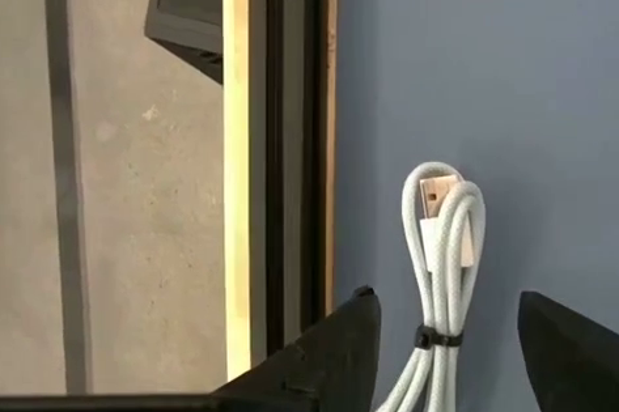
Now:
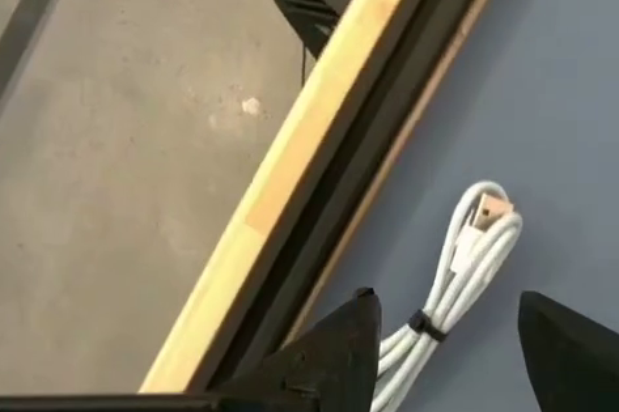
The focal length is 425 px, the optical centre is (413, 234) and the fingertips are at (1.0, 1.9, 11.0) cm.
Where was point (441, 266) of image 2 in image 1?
[417, 268]
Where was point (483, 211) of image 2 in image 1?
[430, 197]
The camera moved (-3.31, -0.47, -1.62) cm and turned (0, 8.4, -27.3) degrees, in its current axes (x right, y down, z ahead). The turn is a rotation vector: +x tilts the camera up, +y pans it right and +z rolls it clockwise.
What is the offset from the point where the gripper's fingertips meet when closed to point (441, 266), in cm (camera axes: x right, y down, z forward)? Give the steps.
Match in image 1: (417, 268)
Lens distortion: small
Corrected for the turn = (417, 268) rotated by (0, -8.4, 27.3) degrees = (340, 252)
Shift in x = 340 - 441 = -101 px
Pixels from centre = 340 - 413 = -73 px
Depth = (focal length * move right - pixels from centre * move ahead) / shift = (425 * (-3.31) - (-73) * (-1.62)) / (-101) = (-1406.75 - 118.26) / (-101) = -1525.01 / (-101) = 15.1 cm
Right of the camera = (x - centre x) * depth / focal length = (441 - 413) * 15.1 / 425 = 1.0 cm
Down from the camera = (y - centre y) * depth / focal length = (266 - 234) * 15.1 / 425 = 1.1 cm
From the fingertips = (right, down, depth) - fingertips = (1.0, 1.1, 15.1) - (1.0, 1.9, 11.0) = (0.0, -0.8, 4.1) cm
Would closing now pinch that exact spot? no
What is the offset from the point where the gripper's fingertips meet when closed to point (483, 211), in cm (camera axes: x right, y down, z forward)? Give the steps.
Match in image 1: (430, 197)
Lens distortion: small
Corrected for the turn = (430, 197) rotated by (0, -8.4, 27.3) degrees = (385, 194)
Shift in x = 385 - 483 = -98 px
Pixels from centre = 385 - 413 = -28 px
Depth = (focal length * move right - pixels from centre * move ahead) / shift = (425 * (-3.31) - (-28) * (-1.62)) / (-98) = (-1406.75 - 45.36) / (-98) = -1452.11 / (-98) = 14.8 cm
Right of the camera = (x - centre x) * depth / focal length = (483 - 413) * 14.8 / 425 = 2.4 cm
Down from the camera = (y - centre y) * depth / focal length = (211 - 234) * 14.8 / 425 = -0.8 cm
From the fingertips = (right, down, depth) - fingertips = (2.4, -0.8, 14.8) - (1.0, 1.9, 11.0) = (1.4, -2.7, 3.8) cm
Would closing now pinch that exact spot? no
